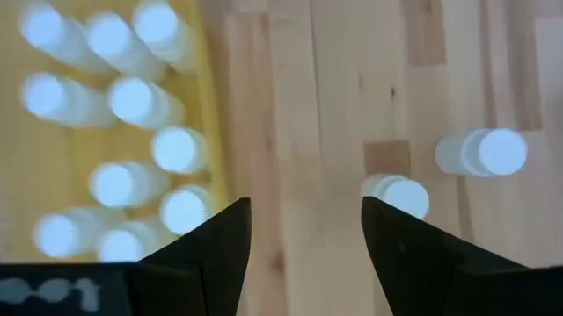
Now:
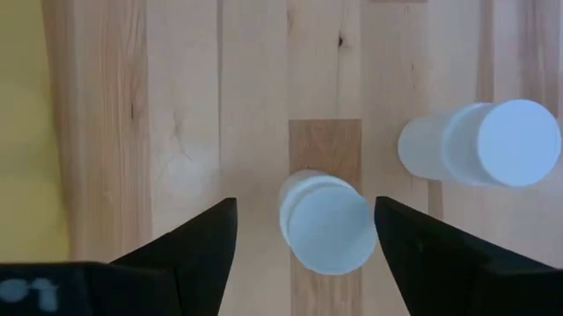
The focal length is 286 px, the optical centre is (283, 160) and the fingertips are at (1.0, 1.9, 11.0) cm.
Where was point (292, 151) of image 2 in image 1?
[367, 161]
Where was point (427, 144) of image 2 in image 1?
[453, 154]
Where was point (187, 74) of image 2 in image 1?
[299, 118]
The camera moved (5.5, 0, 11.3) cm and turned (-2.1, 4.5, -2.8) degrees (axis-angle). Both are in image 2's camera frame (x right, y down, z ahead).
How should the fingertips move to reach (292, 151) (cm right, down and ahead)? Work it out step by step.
In image 1: (367, 161)
Lens distortion: small
Without the rotation = (367, 161) rotated by (2.1, -4.5, 2.8) degrees = (343, 154)
Shift in x = 343 − 292 = 51 px
Pixels from centre = 343 − 283 = 60 px
Depth = (focal length × move right − pixels from centre × move ahead) ÷ shift = (286 × 5.5 − 60 × 11.3) ÷ 51 = (1573 − 678) ÷ 51 = 895 ÷ 51 = 17.5 cm
Right of the camera = (x − centre x) × depth ÷ focal length = (292 − 283) × 17.5 ÷ 286 = 0.6 cm
Down from the camera = (y − centre y) × depth ÷ focal length = (151 − 160) × 17.5 ÷ 286 = -0.6 cm
From the fingertips = (right, down, depth) − fingertips = (0.6, -0.6, 17.5) − (1.0, 1.9, 11.0) = (-0.4, -2.5, 6.5) cm
Would the fingertips close on that exact spot? no
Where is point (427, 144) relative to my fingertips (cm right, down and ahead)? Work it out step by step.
In image 1: (453, 154)
Lens distortion: small
Without the rotation = (453, 154) rotated by (2.1, -4.5, 2.8) degrees = (424, 151)
Shift in y = 151 − 144 = 7 px, too small to triangulate
Depth ≈ 14.6 cm
Right of the camera = (x − centre x) × depth ÷ focal length = (427 − 283) × 14.6 ÷ 286 = 7.4 cm
Down from the camera = (y − centre y) × depth ÷ focal length = (144 − 160) × 14.6 ÷ 286 = -0.8 cm
From the fingertips = (right, down, depth) − fingertips = (7.4, -0.8, 14.6) − (1.0, 1.9, 11.0) = (6.4, -2.7, 3.6) cm
Would the fingertips close on that exact spot? no
